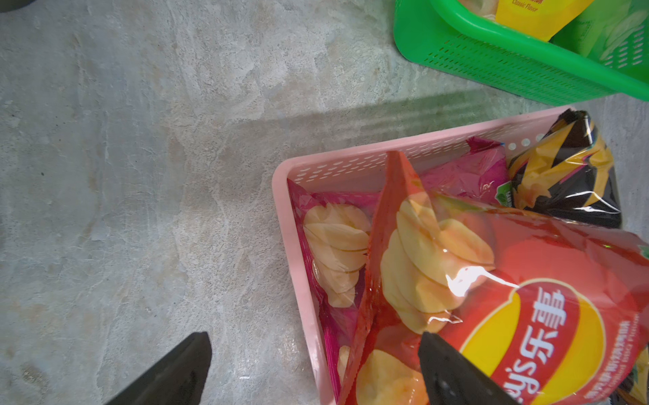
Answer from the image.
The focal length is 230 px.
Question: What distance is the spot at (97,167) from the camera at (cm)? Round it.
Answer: Approximately 20 cm

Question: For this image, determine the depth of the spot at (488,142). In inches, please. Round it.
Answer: Approximately 9 in

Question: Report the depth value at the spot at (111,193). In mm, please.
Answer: Approximately 207 mm

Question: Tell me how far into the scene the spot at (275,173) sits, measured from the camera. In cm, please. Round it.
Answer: Approximately 16 cm

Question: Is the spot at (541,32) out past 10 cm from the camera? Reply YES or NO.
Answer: YES

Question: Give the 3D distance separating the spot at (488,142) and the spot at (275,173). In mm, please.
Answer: Approximately 213 mm

